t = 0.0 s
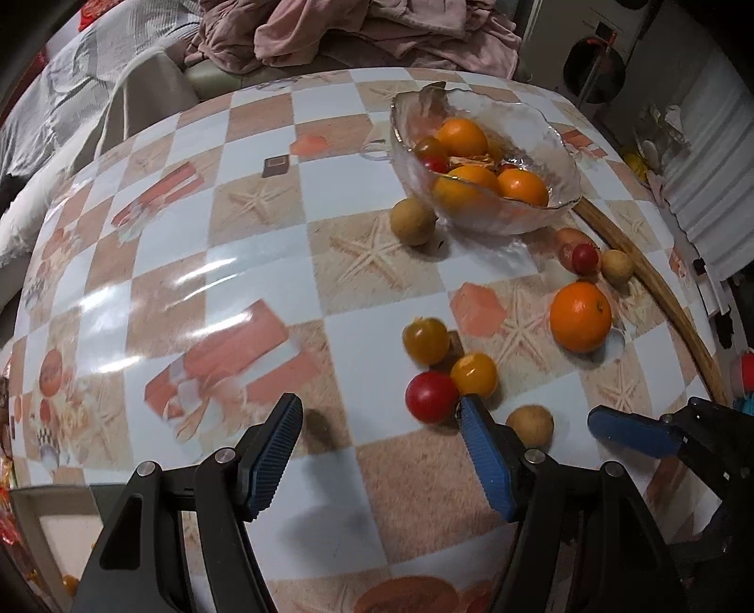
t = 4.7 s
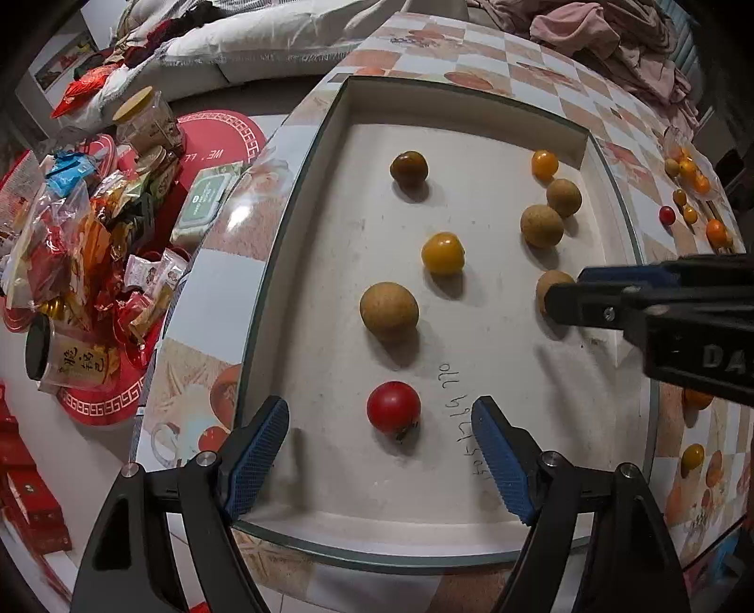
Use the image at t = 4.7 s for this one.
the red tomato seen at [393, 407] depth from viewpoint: 111mm
